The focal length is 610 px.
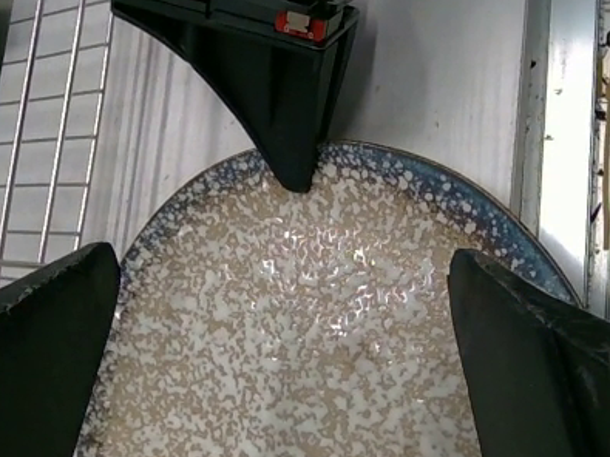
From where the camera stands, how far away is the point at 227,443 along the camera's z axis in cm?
30.5

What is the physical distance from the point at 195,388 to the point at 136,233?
4.07 inches

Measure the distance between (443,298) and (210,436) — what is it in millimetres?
140

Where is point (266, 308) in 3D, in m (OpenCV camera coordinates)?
(-0.019, 0.039, 0.304)

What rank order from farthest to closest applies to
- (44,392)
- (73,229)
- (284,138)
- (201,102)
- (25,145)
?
(25,145), (73,229), (201,102), (284,138), (44,392)

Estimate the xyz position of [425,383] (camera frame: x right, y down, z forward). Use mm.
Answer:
(51, 65, 259)

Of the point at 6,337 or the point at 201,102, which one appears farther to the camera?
the point at 201,102

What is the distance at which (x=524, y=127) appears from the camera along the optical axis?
0.856ft

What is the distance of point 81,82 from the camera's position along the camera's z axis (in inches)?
16.42

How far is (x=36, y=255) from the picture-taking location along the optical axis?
16.36 inches

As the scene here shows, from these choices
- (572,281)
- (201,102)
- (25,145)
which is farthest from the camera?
(25,145)

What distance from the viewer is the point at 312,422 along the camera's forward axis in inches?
11.15

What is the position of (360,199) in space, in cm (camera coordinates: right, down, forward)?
(2.6, -1.4, 28.4)

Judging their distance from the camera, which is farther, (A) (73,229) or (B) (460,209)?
(A) (73,229)

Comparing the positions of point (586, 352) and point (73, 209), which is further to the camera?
point (73, 209)

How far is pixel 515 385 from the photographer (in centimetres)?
10.4

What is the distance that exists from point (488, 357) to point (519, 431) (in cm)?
1.9

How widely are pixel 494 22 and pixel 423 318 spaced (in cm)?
13.8

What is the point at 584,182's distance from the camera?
246 millimetres

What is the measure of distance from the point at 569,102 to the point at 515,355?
18.4 centimetres

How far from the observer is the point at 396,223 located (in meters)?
0.274

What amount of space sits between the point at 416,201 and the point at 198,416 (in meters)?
0.158

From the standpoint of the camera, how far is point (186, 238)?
33.2cm
